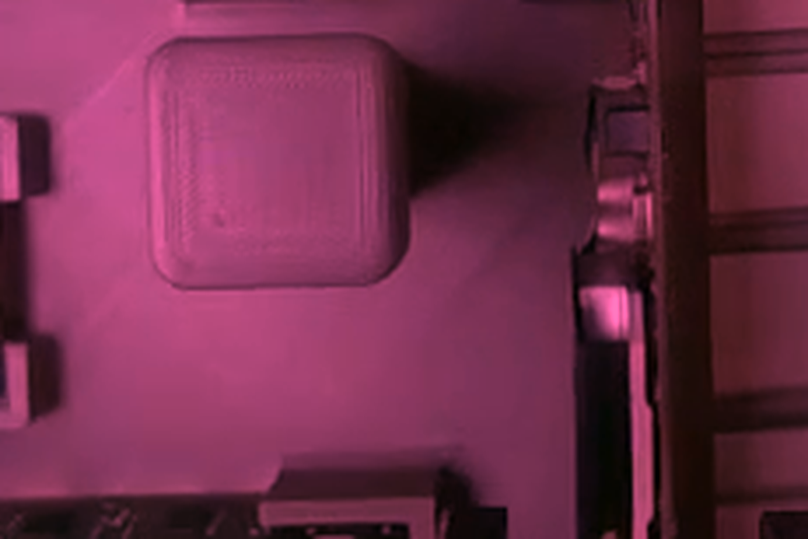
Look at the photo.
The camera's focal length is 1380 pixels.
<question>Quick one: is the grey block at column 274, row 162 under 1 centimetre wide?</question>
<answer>No</answer>
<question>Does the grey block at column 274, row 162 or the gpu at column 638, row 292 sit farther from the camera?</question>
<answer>The gpu</answer>
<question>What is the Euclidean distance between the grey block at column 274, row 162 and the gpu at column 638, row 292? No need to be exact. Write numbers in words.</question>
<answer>Eight centimetres</answer>
